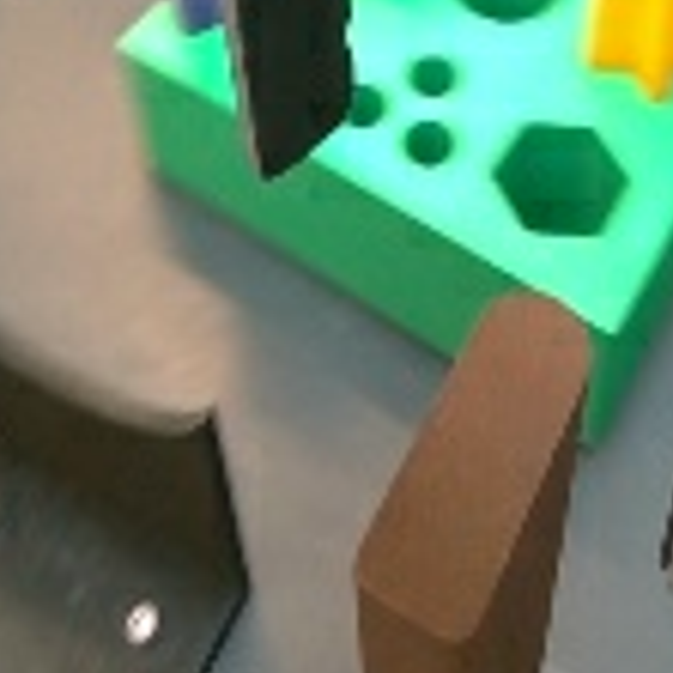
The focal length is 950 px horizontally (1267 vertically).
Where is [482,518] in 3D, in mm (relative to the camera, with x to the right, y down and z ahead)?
(26, 24, 164)

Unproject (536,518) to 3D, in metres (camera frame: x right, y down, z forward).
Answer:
(0.037, 0.025, 0.172)

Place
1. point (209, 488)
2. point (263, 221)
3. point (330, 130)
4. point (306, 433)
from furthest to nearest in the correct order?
point (263, 221) > point (306, 433) > point (209, 488) > point (330, 130)

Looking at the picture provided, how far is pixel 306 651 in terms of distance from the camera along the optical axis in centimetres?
32.1

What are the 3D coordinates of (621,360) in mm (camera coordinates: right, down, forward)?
(105, 7, 342)

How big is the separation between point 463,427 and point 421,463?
0.010 metres

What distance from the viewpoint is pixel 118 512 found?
34.3 cm

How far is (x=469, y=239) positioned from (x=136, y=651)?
0.521 feet

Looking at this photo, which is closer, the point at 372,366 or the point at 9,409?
the point at 9,409

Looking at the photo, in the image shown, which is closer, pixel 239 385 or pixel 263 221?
pixel 239 385

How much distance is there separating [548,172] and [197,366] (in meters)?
0.155

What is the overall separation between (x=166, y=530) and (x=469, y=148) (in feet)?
0.516

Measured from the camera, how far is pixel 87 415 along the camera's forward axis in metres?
0.311

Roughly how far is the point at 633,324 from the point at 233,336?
16.1 centimetres

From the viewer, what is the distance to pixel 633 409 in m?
0.364

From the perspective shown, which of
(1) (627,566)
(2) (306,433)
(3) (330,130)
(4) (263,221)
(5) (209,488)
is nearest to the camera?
(3) (330,130)

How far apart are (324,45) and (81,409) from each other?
177 millimetres

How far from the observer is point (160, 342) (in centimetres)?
40.0

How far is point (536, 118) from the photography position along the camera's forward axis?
0.378m

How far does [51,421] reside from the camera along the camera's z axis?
1.082ft

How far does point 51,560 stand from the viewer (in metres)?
0.339

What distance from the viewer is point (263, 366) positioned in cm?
38.9

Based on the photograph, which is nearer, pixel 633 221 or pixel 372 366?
pixel 633 221
